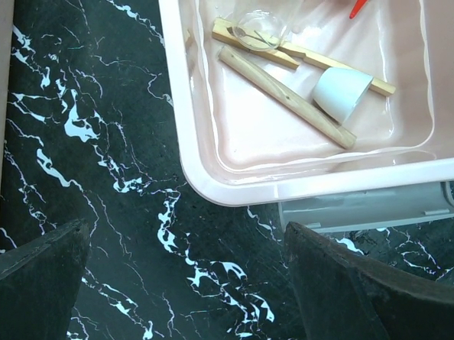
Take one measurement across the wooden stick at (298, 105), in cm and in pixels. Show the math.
True size ≈ 15.3 cm
Edge pixels: (221, 50), (353, 144)
Apparent size = sqrt((353 - 221)^2 + (144 - 50)^2) = 162 px
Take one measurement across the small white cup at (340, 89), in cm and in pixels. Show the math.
True size ≈ 4.0 cm
Edge pixels: (321, 76), (358, 101)
Apparent size = sqrt((358 - 321)^2 + (101 - 76)^2) = 45 px
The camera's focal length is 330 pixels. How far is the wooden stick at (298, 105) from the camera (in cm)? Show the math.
Distance = focal length * true size / apparent size = 330 * 15.3 / 162 = 31.2 cm
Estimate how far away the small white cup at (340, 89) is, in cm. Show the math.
Distance = focal length * true size / apparent size = 330 * 4.0 / 45 = 29.3 cm
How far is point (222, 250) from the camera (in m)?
0.34
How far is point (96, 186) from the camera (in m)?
0.35
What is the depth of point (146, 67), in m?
0.34
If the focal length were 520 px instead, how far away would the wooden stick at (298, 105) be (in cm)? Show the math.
Distance = focal length * true size / apparent size = 520 * 15.3 / 162 = 49.1 cm
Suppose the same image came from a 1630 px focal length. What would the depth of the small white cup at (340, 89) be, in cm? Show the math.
Distance = focal length * true size / apparent size = 1630 * 4.0 / 45 = 144.9 cm
